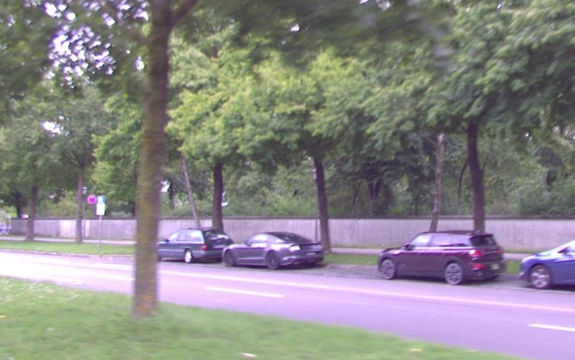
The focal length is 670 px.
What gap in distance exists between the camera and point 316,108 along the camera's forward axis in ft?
86.4

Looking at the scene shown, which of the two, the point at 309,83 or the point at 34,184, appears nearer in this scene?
the point at 309,83

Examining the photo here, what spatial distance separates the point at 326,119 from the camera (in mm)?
22540

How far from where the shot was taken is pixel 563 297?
1475 cm

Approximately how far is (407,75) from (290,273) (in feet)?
26.4

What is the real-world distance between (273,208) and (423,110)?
3167 cm

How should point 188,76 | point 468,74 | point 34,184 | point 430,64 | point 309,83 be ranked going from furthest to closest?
point 34,184 > point 188,76 > point 309,83 > point 468,74 > point 430,64

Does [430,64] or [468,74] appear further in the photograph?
[468,74]

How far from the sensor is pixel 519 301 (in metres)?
14.0

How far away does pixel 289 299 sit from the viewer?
1471 cm

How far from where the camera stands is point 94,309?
1055cm

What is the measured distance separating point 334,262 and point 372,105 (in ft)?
25.7

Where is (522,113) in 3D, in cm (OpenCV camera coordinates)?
(649, -183, 1788)

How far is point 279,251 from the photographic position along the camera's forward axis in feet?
80.9

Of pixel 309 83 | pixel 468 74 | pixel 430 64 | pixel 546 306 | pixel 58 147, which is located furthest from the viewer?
pixel 58 147

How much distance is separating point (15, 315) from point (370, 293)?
829 centimetres

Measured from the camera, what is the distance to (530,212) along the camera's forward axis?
109 ft

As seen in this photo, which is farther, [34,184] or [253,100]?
[34,184]

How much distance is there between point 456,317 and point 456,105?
9921 millimetres

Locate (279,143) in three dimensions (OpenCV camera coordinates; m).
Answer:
(-0.21, -1.31, 25.57)

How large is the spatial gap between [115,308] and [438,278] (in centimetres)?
1063

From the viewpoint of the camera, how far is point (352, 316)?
37.2 ft

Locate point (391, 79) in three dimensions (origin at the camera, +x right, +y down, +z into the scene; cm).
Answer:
(366, -341, 2326)
